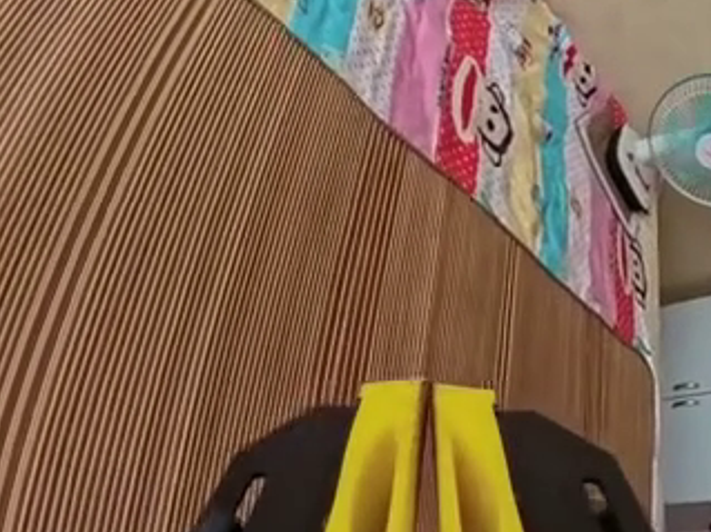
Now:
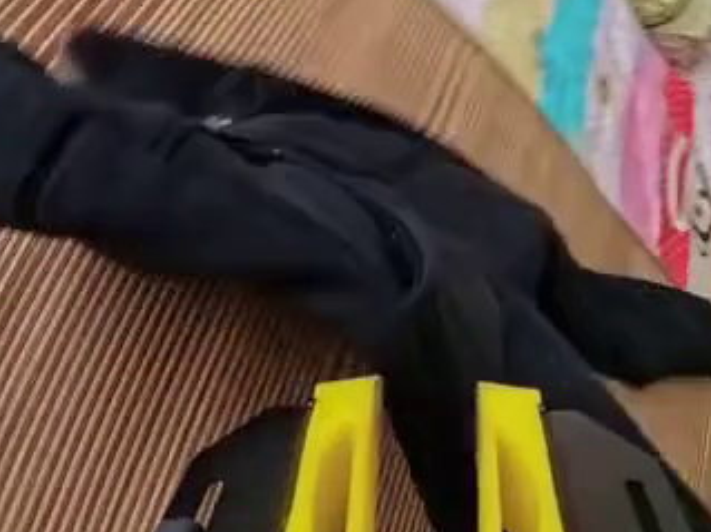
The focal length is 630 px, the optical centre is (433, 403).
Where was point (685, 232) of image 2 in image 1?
[473, 144]
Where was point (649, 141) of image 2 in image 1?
[429, 62]
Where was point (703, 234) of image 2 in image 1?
[495, 146]
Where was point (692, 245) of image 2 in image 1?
[481, 156]
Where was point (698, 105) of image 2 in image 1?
[494, 32]
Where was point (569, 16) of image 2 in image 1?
out of view
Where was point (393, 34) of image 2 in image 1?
out of view
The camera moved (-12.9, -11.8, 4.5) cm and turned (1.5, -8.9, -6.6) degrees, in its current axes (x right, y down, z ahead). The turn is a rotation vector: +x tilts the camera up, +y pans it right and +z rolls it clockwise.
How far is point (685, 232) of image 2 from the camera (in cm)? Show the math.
In image 1: (473, 144)
Lens distortion: too large to triangulate
Depth: about 95.5 cm
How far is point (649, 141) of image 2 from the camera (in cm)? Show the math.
In image 1: (429, 62)
Lens distortion: too large to triangulate
Depth: about 90.7 cm
